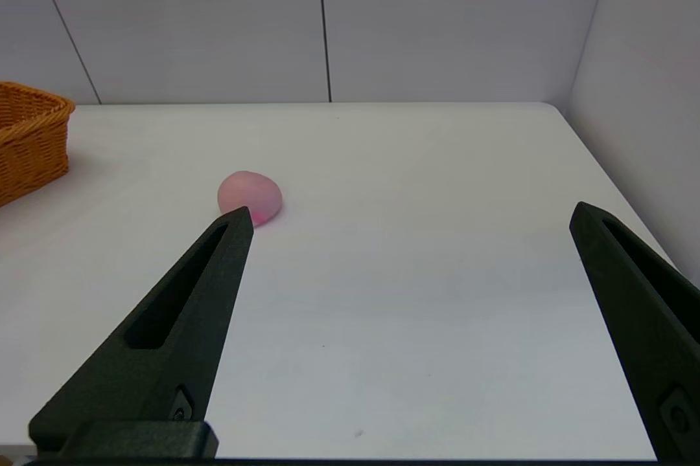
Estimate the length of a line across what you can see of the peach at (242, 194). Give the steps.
Actual size ≈ 6.2 cm
Edge pixels: (220, 185), (280, 209)
Apparent size = √((280 - 220)² + (209 - 185)²) = 65 px
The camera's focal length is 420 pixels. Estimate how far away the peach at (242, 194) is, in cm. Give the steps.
Distance from the camera = focal length × actual size / apparent size = 420 × 6.2 / 65 = 40.1 cm
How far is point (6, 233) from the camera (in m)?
0.437
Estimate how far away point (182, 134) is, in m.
0.612
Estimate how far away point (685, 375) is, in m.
0.075
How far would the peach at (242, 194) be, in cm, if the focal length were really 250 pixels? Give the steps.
Distance from the camera = focal length × actual size / apparent size = 250 × 6.2 / 65 = 23.8 cm
